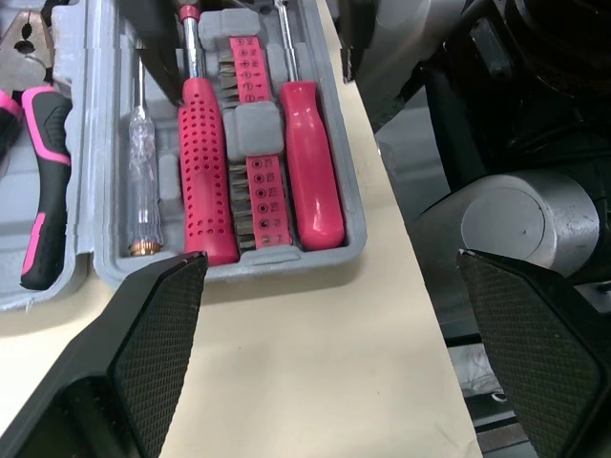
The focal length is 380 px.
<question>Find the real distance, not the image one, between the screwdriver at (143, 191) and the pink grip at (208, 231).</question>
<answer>4 cm</answer>
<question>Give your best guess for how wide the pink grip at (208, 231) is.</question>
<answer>2 cm</answer>
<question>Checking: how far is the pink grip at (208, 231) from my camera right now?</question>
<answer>16 cm</answer>
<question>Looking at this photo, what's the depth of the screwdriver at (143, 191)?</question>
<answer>17 cm</answer>
